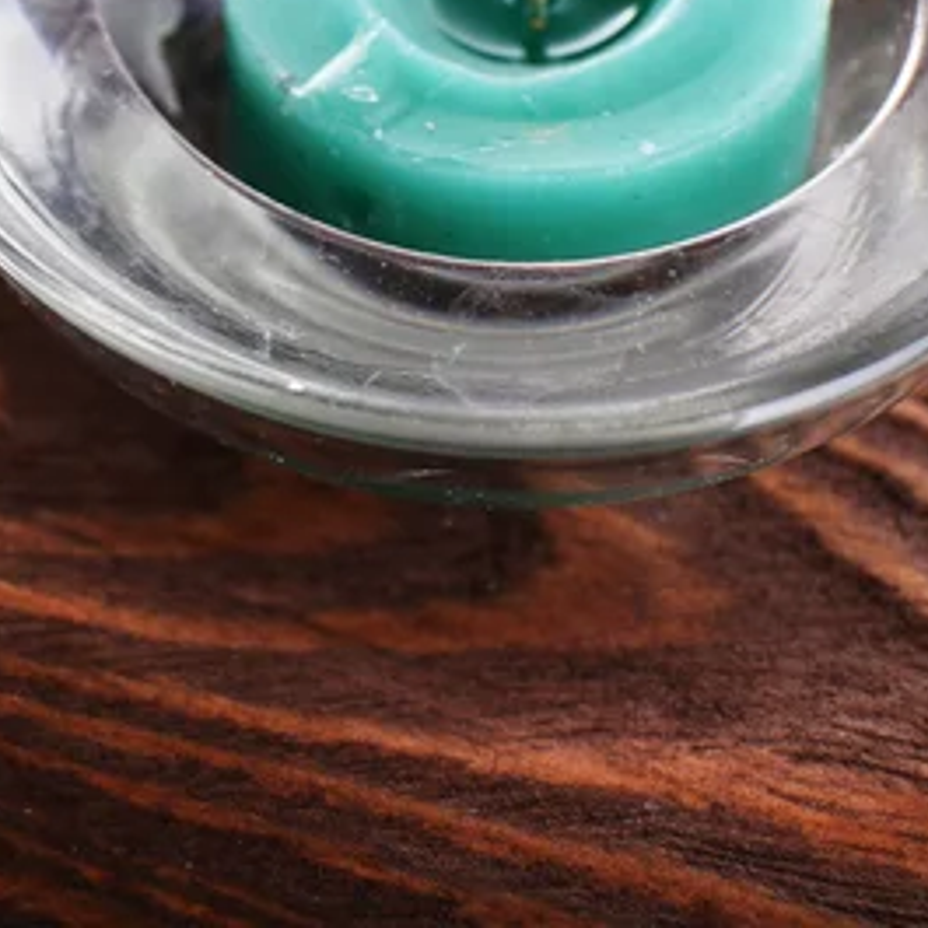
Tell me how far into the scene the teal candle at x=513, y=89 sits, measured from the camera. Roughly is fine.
Roughly 25cm from the viewpoint.
